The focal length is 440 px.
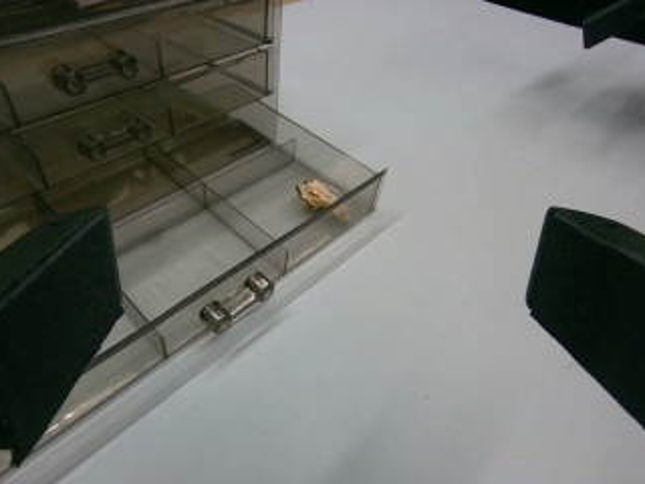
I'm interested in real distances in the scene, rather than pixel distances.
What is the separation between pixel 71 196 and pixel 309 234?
0.12 m

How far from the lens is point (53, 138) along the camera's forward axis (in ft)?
0.61

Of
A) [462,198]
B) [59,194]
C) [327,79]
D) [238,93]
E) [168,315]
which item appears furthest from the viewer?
[327,79]

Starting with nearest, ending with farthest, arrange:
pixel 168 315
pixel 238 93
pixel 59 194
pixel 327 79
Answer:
pixel 168 315
pixel 59 194
pixel 238 93
pixel 327 79

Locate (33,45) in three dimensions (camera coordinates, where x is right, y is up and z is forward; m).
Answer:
(-0.114, 0.077, 0.163)

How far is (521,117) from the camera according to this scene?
1.252ft

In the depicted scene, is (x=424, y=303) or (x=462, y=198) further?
(x=462, y=198)

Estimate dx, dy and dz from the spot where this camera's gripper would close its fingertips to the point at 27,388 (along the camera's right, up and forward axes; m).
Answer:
(-0.041, -0.026, -0.047)

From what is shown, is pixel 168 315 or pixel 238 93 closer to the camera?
pixel 168 315

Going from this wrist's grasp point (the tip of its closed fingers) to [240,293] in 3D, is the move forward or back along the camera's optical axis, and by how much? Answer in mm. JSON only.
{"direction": "forward", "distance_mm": 88}

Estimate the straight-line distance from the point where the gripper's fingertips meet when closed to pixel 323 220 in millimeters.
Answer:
119

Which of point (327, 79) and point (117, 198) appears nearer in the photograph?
point (117, 198)

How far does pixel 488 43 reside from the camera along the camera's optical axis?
1.670 ft

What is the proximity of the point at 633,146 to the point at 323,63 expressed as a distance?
0.27 meters

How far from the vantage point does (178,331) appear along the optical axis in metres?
0.18

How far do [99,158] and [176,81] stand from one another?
0.186ft

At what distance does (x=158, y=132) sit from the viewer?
23.0cm

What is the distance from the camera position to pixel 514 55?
0.49 m

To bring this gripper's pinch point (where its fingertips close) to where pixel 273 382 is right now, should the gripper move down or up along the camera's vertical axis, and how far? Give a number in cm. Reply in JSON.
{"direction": "down", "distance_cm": 6.4}

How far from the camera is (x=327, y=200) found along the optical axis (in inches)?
10.29

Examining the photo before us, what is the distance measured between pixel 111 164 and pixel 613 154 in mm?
360

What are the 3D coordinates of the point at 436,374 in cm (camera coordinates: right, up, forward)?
(5.0, -5.8, 19.6)

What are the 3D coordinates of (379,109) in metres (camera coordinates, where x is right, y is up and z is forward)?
(0.047, 0.110, 0.369)

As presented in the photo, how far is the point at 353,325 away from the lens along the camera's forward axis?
209 mm

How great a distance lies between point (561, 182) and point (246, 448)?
276 millimetres

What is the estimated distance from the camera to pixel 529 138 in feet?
1.18

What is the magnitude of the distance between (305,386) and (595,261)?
0.13 metres
